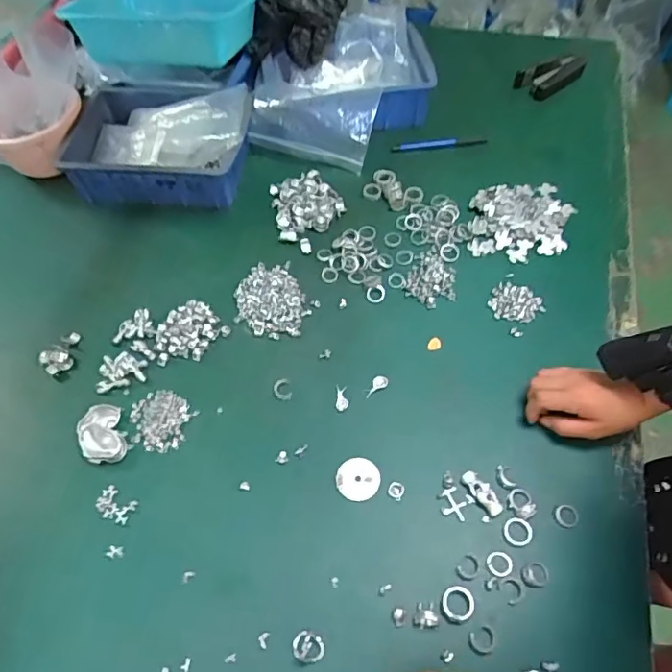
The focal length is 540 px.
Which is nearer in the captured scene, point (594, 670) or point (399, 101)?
point (594, 670)

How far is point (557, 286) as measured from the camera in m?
0.660

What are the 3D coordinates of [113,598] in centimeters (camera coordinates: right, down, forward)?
(-20.2, 23.9, 49.0)

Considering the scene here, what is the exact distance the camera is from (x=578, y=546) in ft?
1.620

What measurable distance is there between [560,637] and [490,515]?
0.110 m

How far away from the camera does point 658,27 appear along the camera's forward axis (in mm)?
2013

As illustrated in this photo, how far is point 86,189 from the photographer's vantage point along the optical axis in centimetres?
74.2

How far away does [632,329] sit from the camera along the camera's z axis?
62.2 cm

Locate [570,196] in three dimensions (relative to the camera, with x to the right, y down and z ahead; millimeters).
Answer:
(323, -192, 742)

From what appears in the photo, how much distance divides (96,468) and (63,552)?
82 mm

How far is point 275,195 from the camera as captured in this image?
756mm

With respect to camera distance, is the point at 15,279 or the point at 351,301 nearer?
the point at 351,301

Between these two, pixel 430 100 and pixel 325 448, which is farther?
pixel 430 100

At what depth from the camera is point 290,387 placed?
23.40 inches

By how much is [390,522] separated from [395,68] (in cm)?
69.3

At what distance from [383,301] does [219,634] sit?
15.28 inches

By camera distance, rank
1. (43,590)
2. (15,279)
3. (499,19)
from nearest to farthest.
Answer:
(43,590)
(15,279)
(499,19)

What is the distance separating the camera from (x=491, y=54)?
902mm

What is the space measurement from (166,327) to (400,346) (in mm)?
276

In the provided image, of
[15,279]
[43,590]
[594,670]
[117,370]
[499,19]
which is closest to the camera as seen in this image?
[594,670]

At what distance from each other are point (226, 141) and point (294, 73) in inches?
9.14

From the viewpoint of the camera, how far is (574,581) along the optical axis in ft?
1.565

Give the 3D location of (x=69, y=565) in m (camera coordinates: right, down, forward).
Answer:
(-0.250, 0.216, 0.506)
